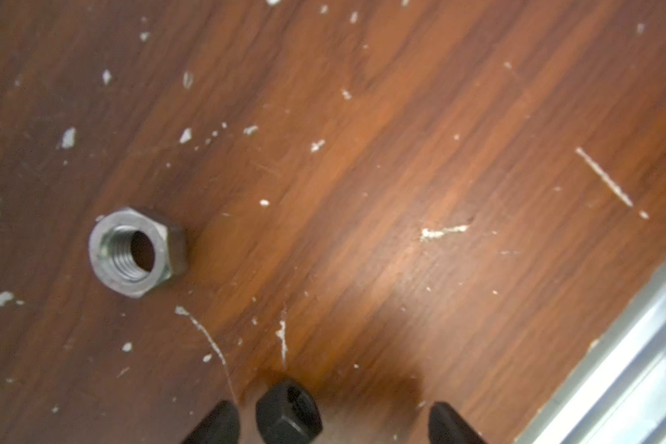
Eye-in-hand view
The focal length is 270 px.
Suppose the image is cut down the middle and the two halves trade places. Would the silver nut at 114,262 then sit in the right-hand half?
Yes.

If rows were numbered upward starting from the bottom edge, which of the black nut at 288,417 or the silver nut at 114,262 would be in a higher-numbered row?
The silver nut.

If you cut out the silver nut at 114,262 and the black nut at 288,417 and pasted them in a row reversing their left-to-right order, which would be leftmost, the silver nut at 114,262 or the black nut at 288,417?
The black nut.

